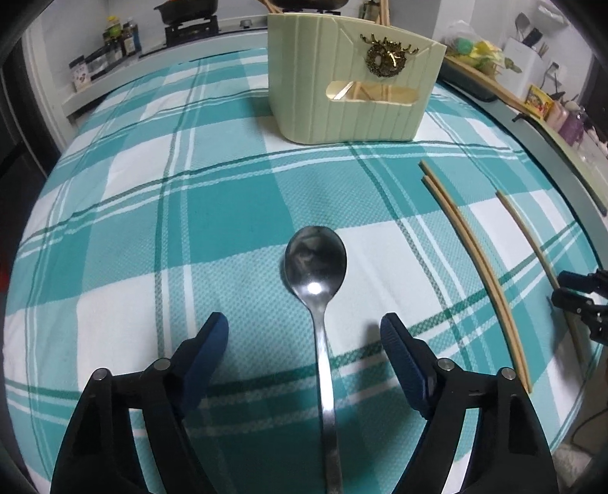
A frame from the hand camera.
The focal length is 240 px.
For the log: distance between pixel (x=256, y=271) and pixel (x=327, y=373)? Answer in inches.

I'd say 2.8 inches.

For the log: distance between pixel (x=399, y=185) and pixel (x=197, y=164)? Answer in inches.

I'd say 7.0 inches.

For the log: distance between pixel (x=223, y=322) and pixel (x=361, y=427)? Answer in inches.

I'd say 3.5 inches.

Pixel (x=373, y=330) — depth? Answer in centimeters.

It's 12.3 centimeters away.

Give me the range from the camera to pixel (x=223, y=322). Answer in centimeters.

I'd estimate 10.8 centimeters.

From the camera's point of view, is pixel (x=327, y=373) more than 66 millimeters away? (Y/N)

Y

